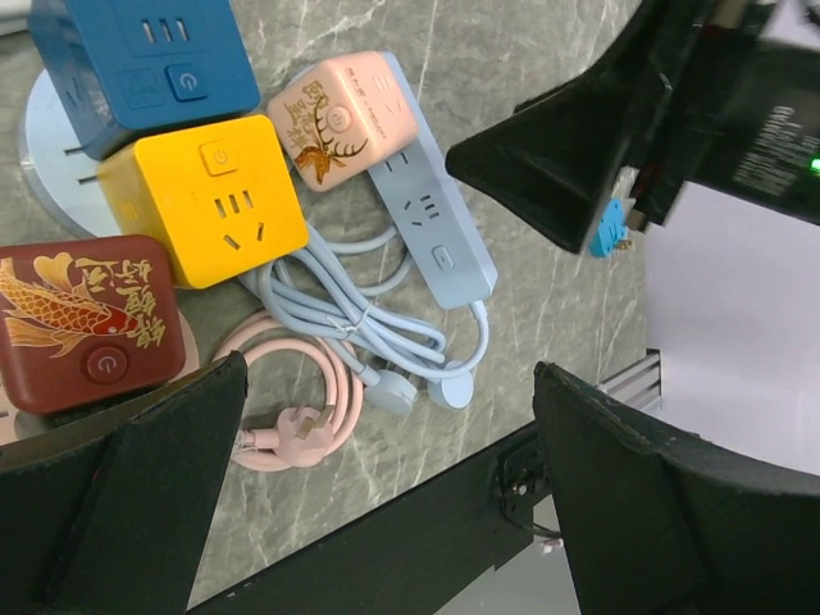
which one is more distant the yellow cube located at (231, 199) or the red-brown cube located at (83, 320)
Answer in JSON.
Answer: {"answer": "yellow cube"}
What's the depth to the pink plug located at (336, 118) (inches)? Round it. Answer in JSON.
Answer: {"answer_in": 10}
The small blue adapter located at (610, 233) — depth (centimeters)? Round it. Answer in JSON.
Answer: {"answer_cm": 58}
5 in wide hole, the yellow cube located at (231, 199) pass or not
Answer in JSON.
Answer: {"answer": true}
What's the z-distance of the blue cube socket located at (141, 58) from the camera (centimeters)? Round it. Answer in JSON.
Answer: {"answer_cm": 18}
